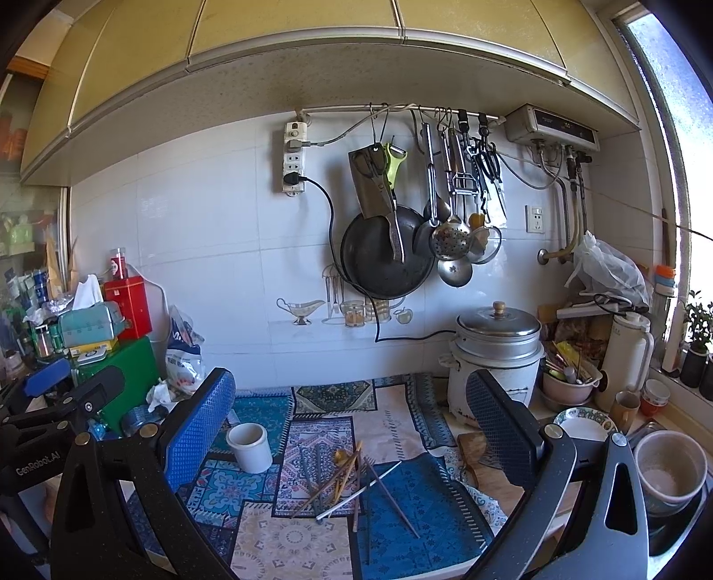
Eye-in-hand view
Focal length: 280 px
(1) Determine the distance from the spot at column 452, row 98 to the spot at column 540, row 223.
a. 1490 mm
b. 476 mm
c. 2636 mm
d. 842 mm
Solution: b
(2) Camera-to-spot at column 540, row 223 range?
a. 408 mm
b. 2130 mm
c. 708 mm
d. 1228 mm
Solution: c
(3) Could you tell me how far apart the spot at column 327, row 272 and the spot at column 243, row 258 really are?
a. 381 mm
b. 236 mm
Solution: b
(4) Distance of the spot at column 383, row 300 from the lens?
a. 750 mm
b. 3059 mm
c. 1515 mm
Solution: a
